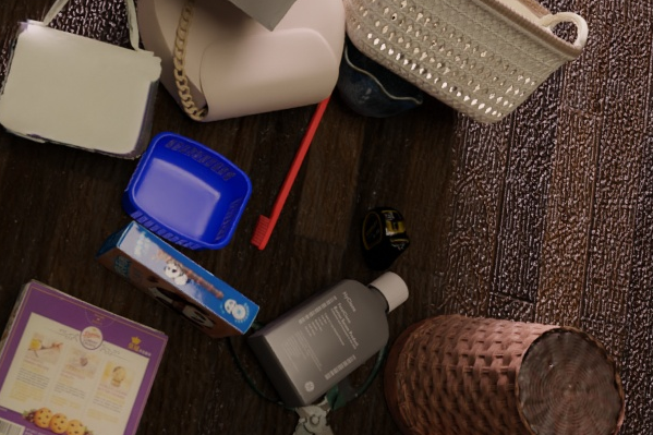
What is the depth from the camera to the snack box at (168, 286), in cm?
97.5
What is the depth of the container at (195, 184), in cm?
100.9
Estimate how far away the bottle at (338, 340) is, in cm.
103.0
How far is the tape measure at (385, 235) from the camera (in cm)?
107.2
